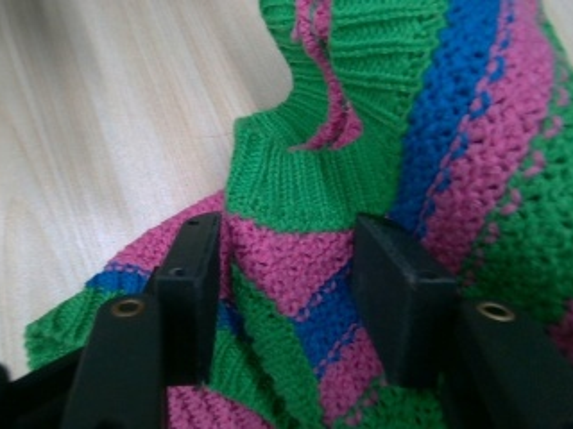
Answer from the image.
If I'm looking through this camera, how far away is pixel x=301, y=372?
approximately 9.0 centimetres

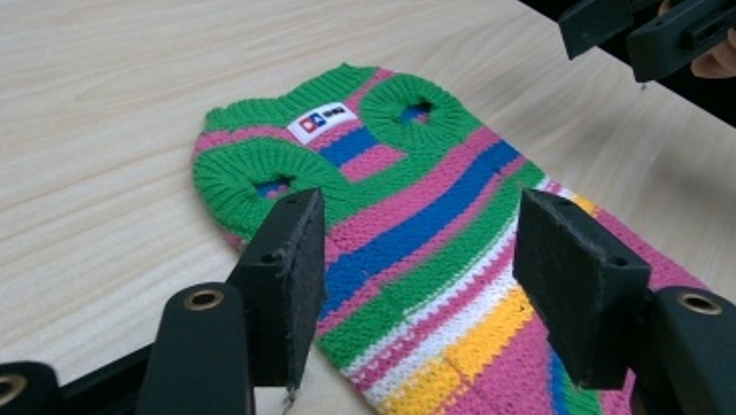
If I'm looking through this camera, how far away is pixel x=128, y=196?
approximately 18.4 centimetres

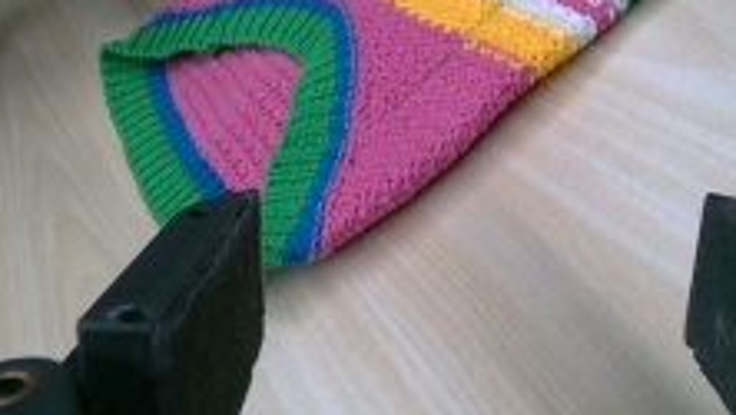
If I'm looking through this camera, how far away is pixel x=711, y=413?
approximately 12.7 centimetres

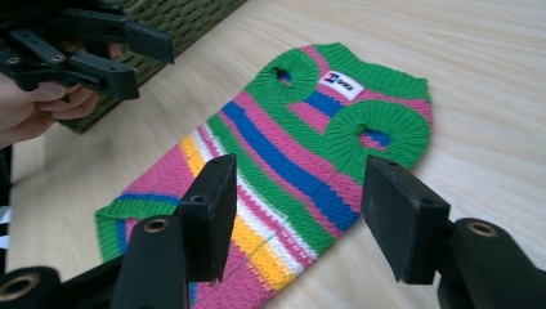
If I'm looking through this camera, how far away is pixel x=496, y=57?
approximately 19.0 centimetres

